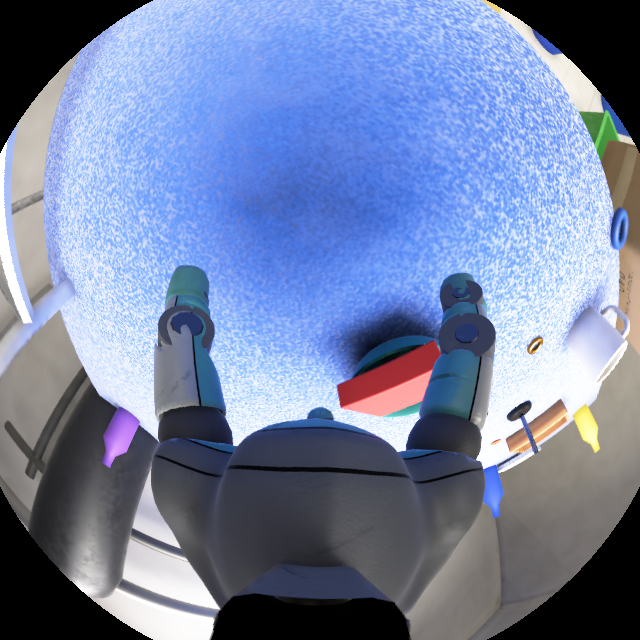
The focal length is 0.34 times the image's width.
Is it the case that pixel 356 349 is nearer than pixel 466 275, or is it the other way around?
pixel 466 275

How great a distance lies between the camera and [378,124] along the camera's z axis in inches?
3.85

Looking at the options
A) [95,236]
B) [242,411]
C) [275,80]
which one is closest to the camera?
[275,80]

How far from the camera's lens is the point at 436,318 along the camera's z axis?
7.34 inches

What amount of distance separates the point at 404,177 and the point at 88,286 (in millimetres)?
400

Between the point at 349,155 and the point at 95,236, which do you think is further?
the point at 95,236

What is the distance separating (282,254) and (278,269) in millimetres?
13

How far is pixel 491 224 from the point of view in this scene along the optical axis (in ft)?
0.418

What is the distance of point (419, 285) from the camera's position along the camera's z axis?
0.551ft

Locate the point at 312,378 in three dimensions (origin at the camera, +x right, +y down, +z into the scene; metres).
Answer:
(-0.009, 0.068, 0.246)

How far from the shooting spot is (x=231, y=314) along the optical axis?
7.76 inches

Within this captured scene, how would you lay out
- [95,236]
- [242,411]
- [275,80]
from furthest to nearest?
[242,411] → [95,236] → [275,80]

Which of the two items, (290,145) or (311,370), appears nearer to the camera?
(290,145)

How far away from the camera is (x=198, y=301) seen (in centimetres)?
8.2

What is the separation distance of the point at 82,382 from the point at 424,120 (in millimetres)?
1454

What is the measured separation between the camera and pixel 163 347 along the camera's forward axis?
6.0 cm

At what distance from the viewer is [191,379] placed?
5.6 centimetres

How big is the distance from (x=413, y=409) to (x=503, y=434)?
19.73 inches

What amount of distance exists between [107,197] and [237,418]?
14.60 inches

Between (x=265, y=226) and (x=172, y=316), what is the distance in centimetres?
10.5

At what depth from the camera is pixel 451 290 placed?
87 mm

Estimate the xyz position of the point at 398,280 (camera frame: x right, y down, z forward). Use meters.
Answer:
(0.064, -0.032, 0.167)

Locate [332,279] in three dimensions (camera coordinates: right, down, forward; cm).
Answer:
(1.0, -3.2, 17.1)
